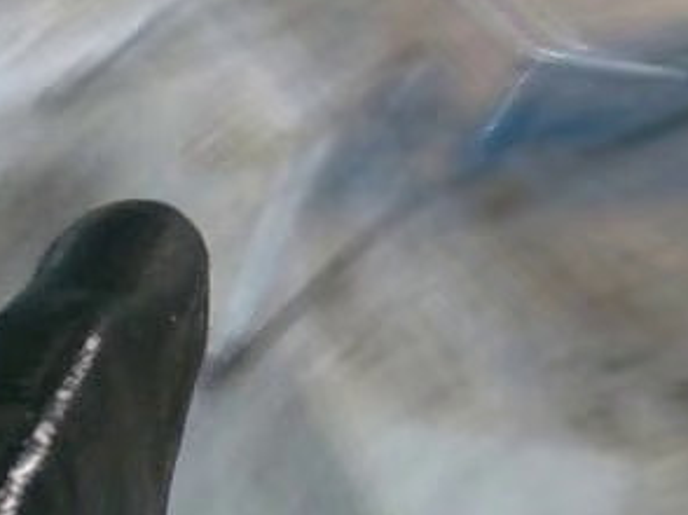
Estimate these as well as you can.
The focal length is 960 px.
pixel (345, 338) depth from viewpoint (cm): 92.1
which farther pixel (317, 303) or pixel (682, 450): pixel (317, 303)
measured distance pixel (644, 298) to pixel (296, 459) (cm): 34.8
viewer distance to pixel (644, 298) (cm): 86.3
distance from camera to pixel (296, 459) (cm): 86.1
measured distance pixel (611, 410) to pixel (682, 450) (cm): 6.7
